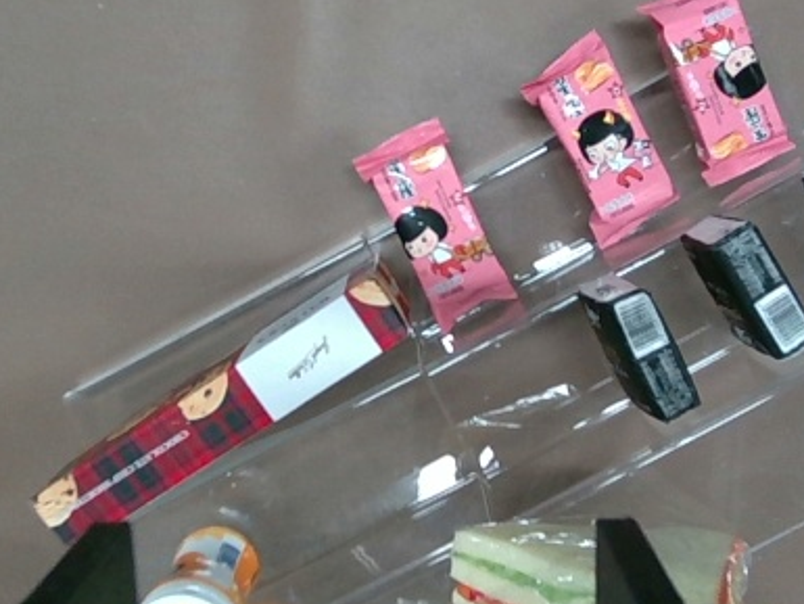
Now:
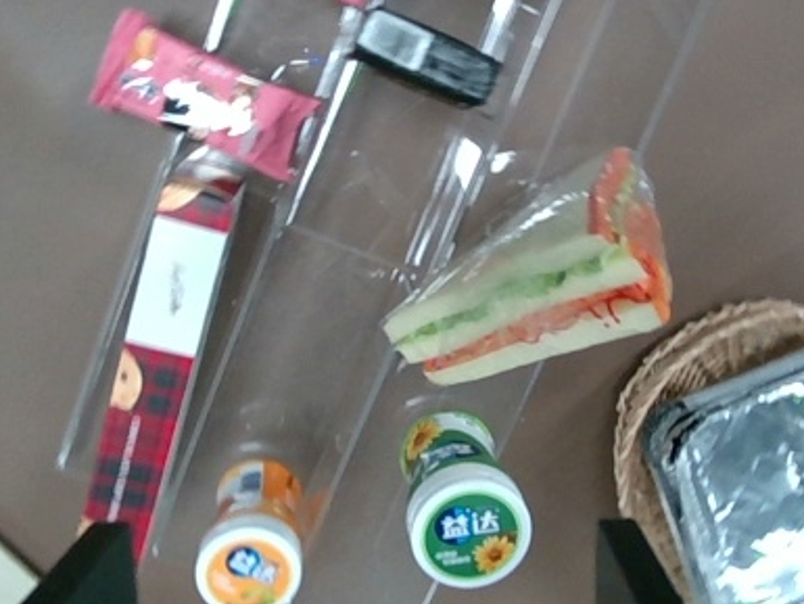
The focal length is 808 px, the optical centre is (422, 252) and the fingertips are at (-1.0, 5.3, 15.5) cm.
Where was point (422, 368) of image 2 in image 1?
[457, 588]
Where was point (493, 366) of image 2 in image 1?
out of view
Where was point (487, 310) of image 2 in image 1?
[567, 600]
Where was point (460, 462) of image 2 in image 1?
out of view
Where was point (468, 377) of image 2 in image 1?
out of view
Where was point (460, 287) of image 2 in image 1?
[559, 562]
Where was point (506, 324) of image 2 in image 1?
out of view
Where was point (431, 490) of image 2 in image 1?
out of view
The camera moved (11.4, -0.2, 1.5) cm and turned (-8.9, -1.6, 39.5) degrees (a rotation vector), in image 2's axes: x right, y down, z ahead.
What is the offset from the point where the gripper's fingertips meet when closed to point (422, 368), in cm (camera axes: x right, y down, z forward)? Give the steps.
Same point in image 1: (457, 588)
Lens distortion: small
Without the rotation = (457, 588) rotated by (8.9, 1.6, -39.5) degrees = (633, 358)
Shift in x = 633 - 422 = 211 px
Pixels from centre = 633 - 422 = 211 px
Depth = (focal length * move right - pixels from centre * move ahead) / shift = (808 * 11.4 - 211 * 1.5) / 211 = (9211.2 - 316.5) / 211 = 8894.7 / 211 = 42.2 cm
Right of the camera = (x - centre x) * depth / focal length = (422 - 422) * 42.2 / 808 = 0.0 cm
Down from the camera = (y - centre y) * depth / focal length = (368 - 252) * 42.2 / 808 = 6.1 cm
Offset = (right, down, depth) - fingertips = (0.0, 6.1, 42.2) - (-1.0, 5.3, 15.5) = (1.0, 0.8, 26.7) cm
Between the fingers? no
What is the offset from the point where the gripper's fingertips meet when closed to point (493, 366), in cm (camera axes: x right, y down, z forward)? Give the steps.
Same point in image 1: out of view, so can't triangulate
Estimated depth ≈ 38.3 cm
Right of the camera = (x - centre x) * depth / focal length = (493 - 422) * 38.3 / 808 = 3.4 cm
Down from the camera = (y - centre y) * depth / focal length = (366 - 252) * 38.3 / 808 = 5.4 cm
Offset = (right, down, depth) - fingertips = (3.4, 5.4, 38.3) - (-1.0, 5.3, 15.5) = (4.4, 0.1, 22.8) cm
Between the fingers? no
